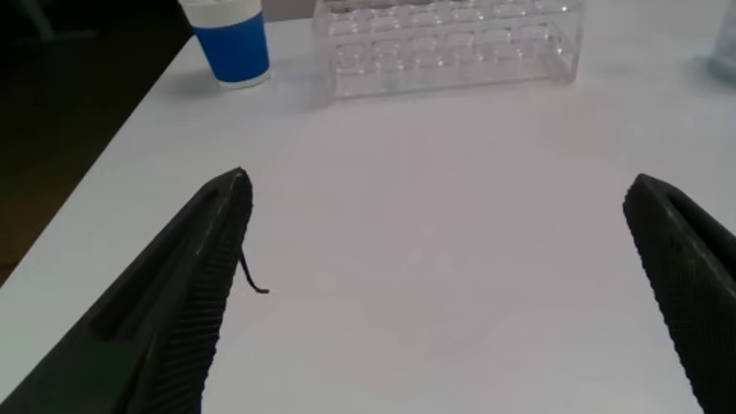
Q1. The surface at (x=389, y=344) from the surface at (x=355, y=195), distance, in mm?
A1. 130

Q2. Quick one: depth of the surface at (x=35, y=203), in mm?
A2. 1787

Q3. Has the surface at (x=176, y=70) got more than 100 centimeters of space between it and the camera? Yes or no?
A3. no

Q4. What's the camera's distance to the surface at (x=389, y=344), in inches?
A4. 10.3

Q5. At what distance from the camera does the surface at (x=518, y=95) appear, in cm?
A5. 44.3

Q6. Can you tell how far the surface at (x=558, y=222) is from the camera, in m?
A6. 0.314

